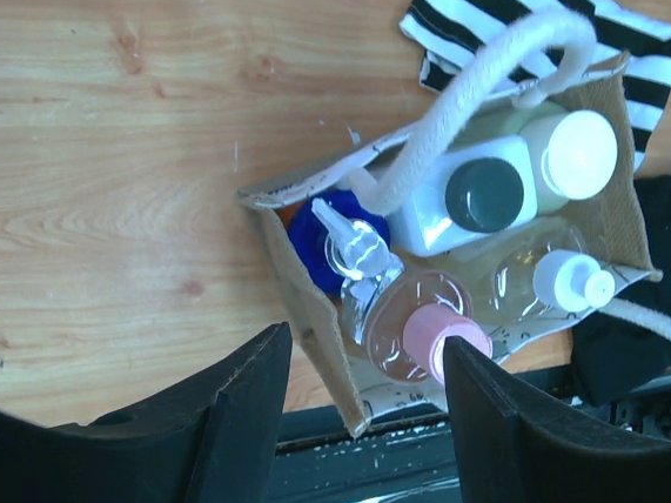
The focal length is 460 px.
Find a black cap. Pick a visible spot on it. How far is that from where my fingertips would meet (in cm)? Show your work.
Where the fingertips would meet: at (365, 341), depth ≈ 14.9 cm
Black cap: at (484, 194), depth ≈ 20.9 cm
Ahead = object depth - fingertip depth = 20.9 - 14.9 = 6.0 cm
Right of the fingertips ≈ 5.4 cm
Down from the fingertips ≈ -5.9 cm
Distance = √(ahead² + right² + down²) = √(6.0² + 5.4² + (-5.9)²) = 10.0 cm
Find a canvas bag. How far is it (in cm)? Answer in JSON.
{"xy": [610, 218], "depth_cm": 28.9}
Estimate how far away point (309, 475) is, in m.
0.408
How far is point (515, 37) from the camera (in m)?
0.126
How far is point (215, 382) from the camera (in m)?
0.095
